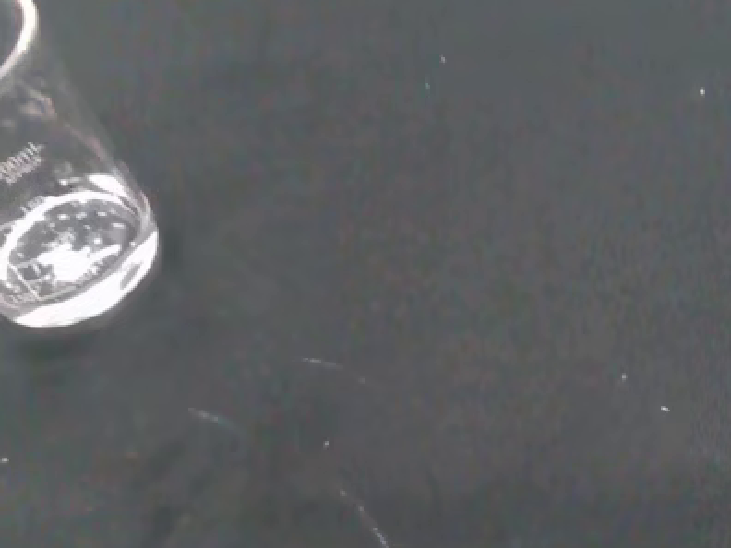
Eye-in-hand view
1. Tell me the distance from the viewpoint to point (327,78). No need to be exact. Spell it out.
Forty-four centimetres.
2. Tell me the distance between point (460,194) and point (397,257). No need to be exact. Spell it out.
Three centimetres.
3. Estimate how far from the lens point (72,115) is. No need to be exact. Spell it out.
Thirty-six centimetres.
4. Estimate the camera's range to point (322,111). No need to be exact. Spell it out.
Forty-three centimetres.
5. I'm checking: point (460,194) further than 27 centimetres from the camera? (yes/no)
Yes.
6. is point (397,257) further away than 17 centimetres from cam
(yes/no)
Yes.
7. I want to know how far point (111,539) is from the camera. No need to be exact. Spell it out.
Thirty-four centimetres.
